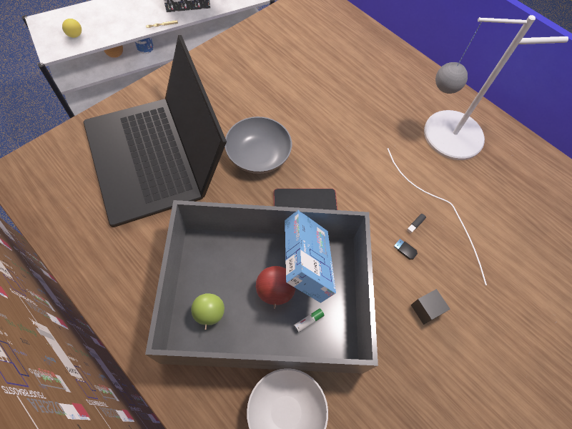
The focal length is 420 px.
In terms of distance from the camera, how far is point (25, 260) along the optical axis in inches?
40.50

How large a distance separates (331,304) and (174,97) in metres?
0.628

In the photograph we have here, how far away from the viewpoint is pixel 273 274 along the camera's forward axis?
828 millimetres

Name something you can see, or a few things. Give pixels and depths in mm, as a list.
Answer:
- bowl (258, 144): 1065 mm
- phone (306, 198): 997 mm
- cube (430, 307): 854 mm
- ball (451, 78): 901 mm

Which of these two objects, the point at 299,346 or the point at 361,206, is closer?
the point at 299,346

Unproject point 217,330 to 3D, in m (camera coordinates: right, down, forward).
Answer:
(-0.140, 0.236, 0.852)

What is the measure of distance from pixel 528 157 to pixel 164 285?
963 mm

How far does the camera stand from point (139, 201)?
3.163ft

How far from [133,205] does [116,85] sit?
1.048 metres

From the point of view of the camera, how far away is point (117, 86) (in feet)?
5.845

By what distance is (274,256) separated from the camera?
36.68 inches

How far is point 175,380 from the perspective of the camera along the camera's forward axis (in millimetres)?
808

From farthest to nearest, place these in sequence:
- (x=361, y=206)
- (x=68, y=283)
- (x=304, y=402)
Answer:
(x=361, y=206), (x=68, y=283), (x=304, y=402)

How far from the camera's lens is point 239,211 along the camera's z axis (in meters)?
0.865

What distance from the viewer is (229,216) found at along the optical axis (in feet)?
2.903

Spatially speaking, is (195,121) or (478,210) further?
(478,210)

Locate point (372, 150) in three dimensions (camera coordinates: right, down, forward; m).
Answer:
(0.222, -0.165, 1.082)

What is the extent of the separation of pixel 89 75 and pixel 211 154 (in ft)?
3.378
